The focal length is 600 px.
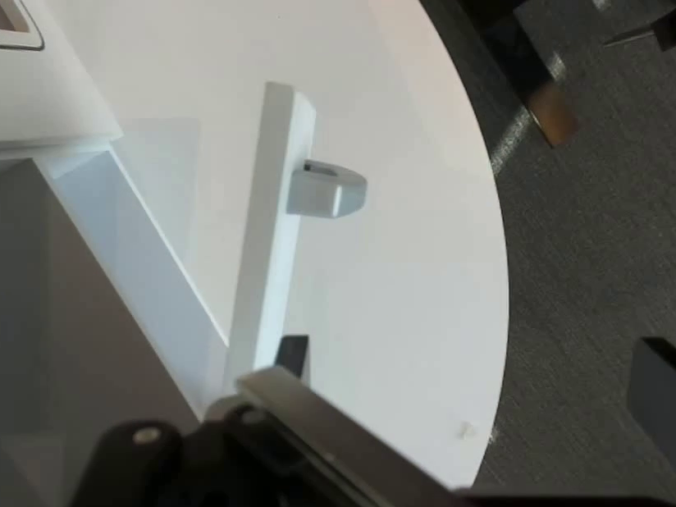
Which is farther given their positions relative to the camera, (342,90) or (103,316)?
(342,90)

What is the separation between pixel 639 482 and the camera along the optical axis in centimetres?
141.9

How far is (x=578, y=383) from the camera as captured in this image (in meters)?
1.371

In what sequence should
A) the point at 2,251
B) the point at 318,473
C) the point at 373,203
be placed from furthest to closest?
the point at 373,203 > the point at 2,251 > the point at 318,473

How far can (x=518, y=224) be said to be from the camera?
1289mm

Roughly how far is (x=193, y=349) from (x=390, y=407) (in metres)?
0.191

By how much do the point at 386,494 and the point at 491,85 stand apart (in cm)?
124.6

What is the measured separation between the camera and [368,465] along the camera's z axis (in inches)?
3.46

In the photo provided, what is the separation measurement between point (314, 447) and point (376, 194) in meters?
0.430

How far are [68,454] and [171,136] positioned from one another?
0.820 ft

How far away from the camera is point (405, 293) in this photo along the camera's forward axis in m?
0.533

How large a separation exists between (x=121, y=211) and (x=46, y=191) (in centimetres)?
11.4

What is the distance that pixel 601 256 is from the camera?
1.306m

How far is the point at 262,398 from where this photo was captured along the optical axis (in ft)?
0.361

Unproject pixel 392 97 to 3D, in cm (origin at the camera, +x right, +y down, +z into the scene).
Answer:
(4.6, -13.0, 50.4)

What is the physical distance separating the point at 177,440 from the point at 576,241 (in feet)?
4.319

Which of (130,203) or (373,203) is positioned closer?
(130,203)

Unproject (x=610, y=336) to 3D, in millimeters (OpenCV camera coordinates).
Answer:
(622, 190, 1347)

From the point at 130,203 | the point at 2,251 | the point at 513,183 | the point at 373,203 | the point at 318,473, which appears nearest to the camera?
the point at 318,473

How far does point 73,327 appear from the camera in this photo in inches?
14.15

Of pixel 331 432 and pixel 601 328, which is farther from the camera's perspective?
pixel 601 328

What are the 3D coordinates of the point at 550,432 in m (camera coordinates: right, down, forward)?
(0.502, 0.424, 1.396)

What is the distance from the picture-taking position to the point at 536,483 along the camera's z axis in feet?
4.665
